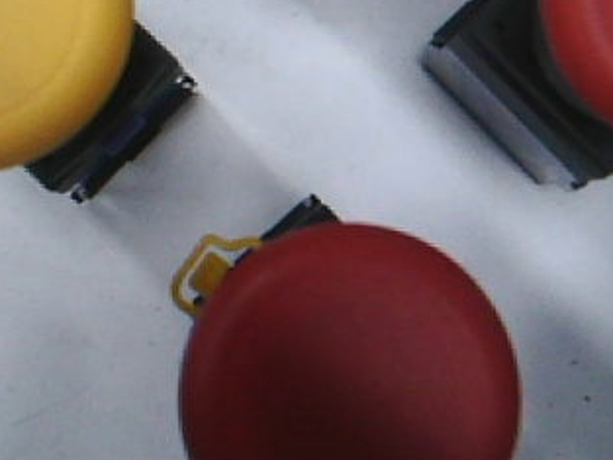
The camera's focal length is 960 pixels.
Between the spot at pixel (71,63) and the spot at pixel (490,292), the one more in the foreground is the spot at pixel (71,63).
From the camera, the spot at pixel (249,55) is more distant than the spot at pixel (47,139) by 7.3 cm.
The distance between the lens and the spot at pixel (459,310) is 10.9 cm.
